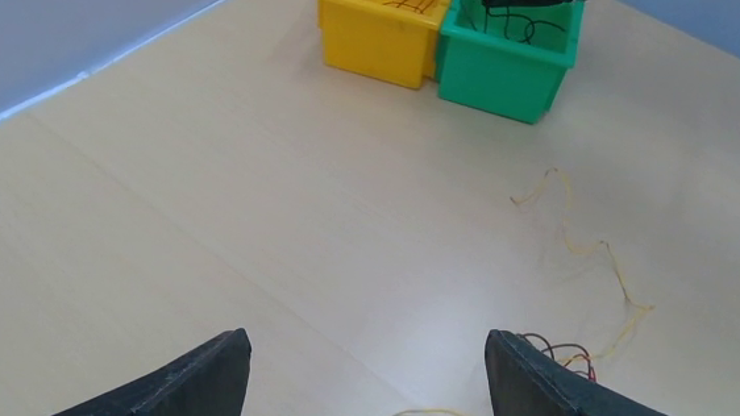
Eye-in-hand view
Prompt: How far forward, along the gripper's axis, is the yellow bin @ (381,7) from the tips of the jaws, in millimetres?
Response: 392 mm.

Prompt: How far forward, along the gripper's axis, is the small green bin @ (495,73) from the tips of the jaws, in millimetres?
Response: 364 mm.

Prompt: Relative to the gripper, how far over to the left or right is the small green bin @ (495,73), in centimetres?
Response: 10.7 cm to the right.

